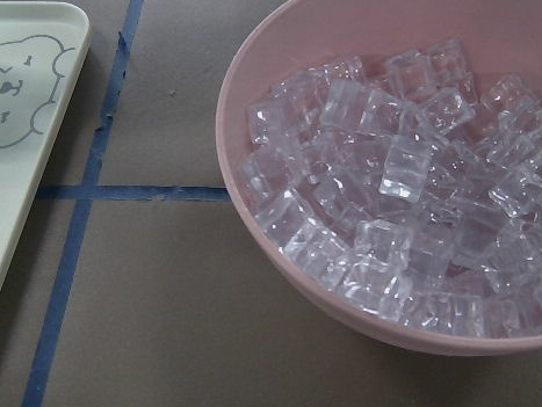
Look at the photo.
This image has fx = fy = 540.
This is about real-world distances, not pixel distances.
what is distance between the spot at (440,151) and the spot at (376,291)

4.3 inches.

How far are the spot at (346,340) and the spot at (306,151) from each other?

3.9 inches.

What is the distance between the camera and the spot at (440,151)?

11.0 inches.

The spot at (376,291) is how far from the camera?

7.9 inches.

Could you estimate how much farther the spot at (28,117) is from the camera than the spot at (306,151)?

3.9 inches.

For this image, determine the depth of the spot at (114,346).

11.2 inches.

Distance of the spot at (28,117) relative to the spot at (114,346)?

6.8 inches.

